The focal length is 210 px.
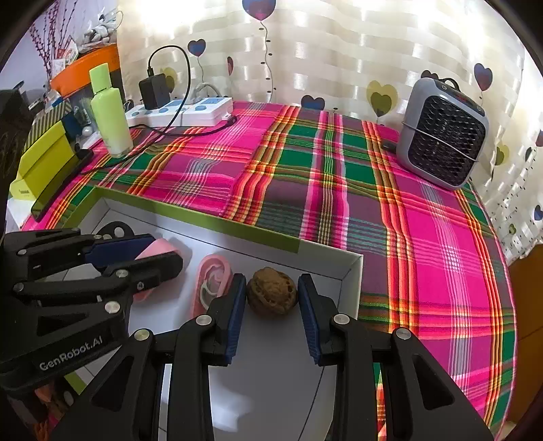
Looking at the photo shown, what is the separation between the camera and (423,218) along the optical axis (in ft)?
0.578

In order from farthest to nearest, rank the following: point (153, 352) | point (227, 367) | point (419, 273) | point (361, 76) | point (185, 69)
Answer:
point (185, 69)
point (361, 76)
point (419, 273)
point (227, 367)
point (153, 352)

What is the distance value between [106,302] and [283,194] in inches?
6.36

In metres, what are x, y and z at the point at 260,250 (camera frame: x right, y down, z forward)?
(-0.006, 0.015, 0.138)

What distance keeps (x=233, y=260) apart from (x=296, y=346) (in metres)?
0.073

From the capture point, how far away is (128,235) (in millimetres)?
141

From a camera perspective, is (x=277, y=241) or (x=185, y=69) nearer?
(x=277, y=241)

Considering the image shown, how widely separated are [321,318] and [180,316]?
3.69 inches

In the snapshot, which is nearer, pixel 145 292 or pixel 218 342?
pixel 218 342

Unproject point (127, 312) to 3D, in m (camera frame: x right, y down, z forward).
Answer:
(-0.063, 0.038, 0.071)

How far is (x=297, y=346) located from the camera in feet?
0.364

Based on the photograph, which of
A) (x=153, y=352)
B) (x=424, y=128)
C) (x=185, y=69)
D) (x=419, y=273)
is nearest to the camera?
(x=153, y=352)

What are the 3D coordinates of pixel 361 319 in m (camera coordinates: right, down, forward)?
(0.061, 0.061, 0.120)

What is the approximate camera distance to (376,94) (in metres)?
0.305

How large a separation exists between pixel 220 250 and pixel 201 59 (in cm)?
45.9

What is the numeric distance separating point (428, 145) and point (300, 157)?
6.36 inches

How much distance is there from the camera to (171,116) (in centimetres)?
27.9

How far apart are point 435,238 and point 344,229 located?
0.104 metres

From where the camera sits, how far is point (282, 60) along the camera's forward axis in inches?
11.62

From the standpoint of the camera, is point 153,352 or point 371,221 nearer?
point 153,352

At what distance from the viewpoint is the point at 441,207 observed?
18.8 centimetres

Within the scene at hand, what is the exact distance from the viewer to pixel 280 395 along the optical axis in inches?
3.63

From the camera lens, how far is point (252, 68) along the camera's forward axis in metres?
0.319
